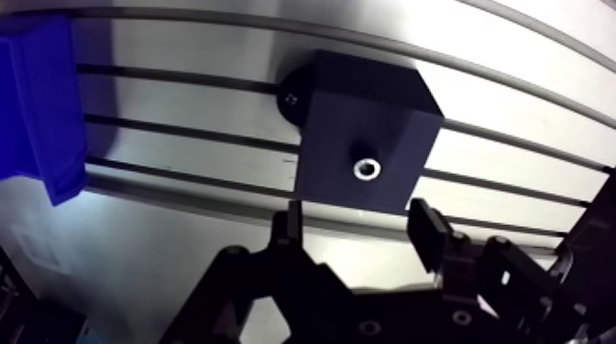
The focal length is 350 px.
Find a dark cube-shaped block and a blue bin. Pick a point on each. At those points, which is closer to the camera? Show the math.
Dark cube-shaped block: at (375, 116), depth ≈ 18.4 cm
Blue bin: at (43, 145), depth ≈ 22.1 cm
Depths: 18.4 < 22.1
Answer: dark cube-shaped block
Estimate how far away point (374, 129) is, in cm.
18.9
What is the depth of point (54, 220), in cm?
36.3
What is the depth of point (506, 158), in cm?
27.1
